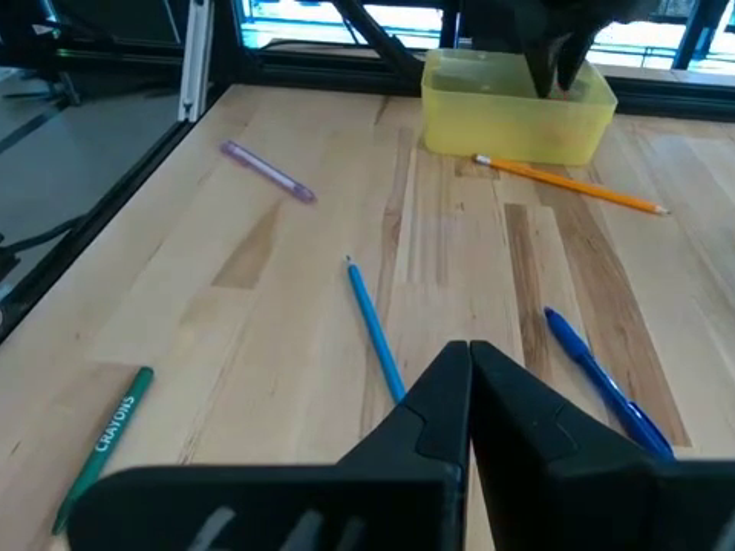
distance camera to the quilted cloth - not in frame
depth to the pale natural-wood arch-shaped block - not found
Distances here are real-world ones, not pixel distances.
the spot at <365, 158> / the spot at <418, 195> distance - 80 millimetres
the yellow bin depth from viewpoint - 450 millimetres
